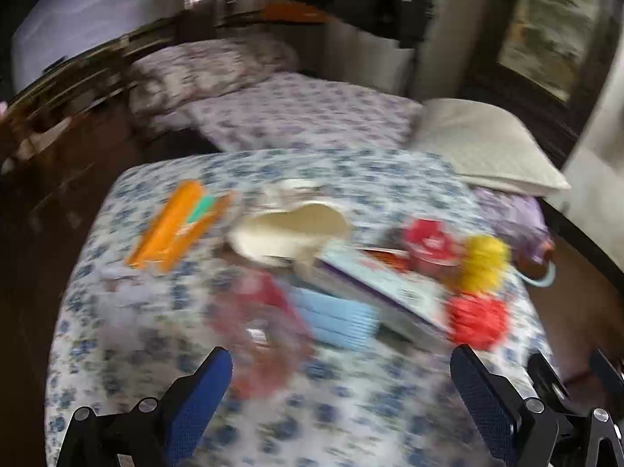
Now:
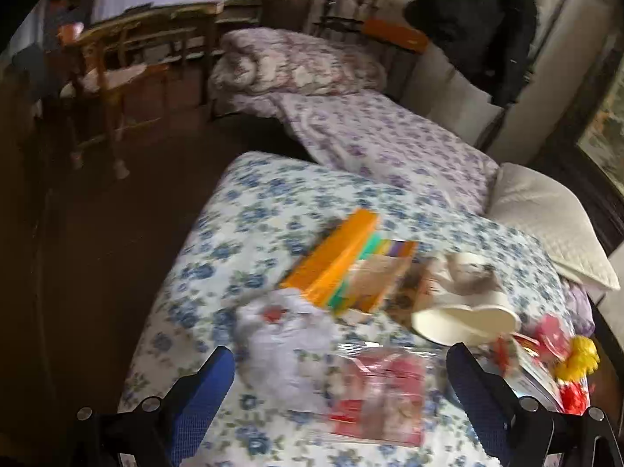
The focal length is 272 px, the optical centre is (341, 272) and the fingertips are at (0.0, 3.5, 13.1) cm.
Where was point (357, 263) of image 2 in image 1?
[186, 226]
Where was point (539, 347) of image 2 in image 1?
[411, 257]
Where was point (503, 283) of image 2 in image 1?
[366, 203]
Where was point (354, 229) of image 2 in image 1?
[173, 199]
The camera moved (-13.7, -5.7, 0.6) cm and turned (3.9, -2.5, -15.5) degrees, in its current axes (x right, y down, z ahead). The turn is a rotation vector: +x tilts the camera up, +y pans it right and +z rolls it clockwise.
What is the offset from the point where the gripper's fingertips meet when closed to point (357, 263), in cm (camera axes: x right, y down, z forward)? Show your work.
Same point in image 1: (186, 226)
Lens distortion: too large to triangulate
Depth by eye ≈ 22.9 cm
Right of the camera = (x − centre x) × depth / focal length = (357 − 341) × 22.9 / 272 = 1.3 cm
Down from the camera = (y − centre y) × depth / focal length = (263 − 272) × 22.9 / 272 = -0.8 cm
Offset = (right, down, depth) − fingertips = (1.3, -0.8, 22.9) − (0.0, 3.5, 13.1) = (1.3, -4.3, 9.8) cm
Between the fingers? no
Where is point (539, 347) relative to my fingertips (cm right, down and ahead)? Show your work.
Same point in image 1: (411, 257)
Lens distortion: too large to triangulate
Depth by eye ≈ 22.0 cm
Right of the camera ≈ 20.7 cm
Down from the camera ≈ 7.9 cm
Offset = (right, down, depth) − fingertips = (20.7, 7.9, 22.0) − (0.0, 3.5, 13.1) = (20.7, 4.4, 8.9) cm
Between the fingers? no
